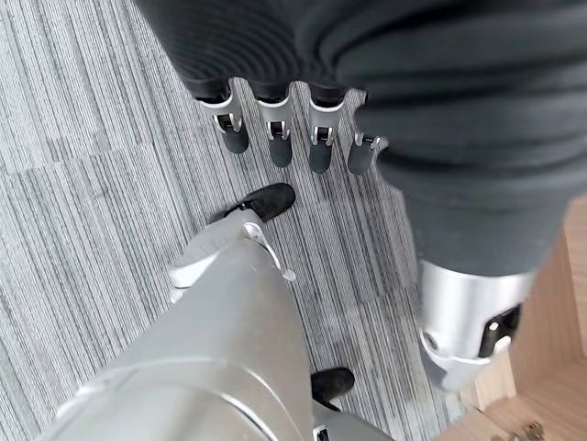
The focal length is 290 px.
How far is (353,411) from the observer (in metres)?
0.648

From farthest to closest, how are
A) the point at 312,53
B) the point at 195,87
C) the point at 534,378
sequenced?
1. the point at 534,378
2. the point at 195,87
3. the point at 312,53

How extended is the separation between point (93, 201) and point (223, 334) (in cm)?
50.0

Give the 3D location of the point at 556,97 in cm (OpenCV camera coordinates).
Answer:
(3.9, -2.1, 4.4)

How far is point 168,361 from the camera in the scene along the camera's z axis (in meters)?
0.129

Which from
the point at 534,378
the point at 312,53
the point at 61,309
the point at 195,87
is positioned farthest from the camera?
the point at 534,378

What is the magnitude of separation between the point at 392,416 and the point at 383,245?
1.316ft

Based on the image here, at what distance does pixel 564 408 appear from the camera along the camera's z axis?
595 mm

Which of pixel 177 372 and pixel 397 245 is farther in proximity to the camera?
pixel 397 245

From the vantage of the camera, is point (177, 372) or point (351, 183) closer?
point (177, 372)

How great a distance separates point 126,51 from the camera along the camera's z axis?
0.514 meters

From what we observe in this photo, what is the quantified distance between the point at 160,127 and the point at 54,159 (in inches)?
7.22

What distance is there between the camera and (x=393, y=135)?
0.198 ft

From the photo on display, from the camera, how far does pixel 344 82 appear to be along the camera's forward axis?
65mm

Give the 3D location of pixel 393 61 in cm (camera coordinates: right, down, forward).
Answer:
(1.6, -3.1, 5.1)

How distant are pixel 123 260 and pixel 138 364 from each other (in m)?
0.468

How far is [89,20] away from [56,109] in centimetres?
16.7

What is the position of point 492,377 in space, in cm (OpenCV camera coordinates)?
(44.3, 32.4, 66.2)

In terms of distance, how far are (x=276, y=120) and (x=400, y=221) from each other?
57.0 centimetres

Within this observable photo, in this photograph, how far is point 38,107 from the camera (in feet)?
1.589

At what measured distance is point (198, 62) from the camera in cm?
7.9

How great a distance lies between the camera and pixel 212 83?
0.098m
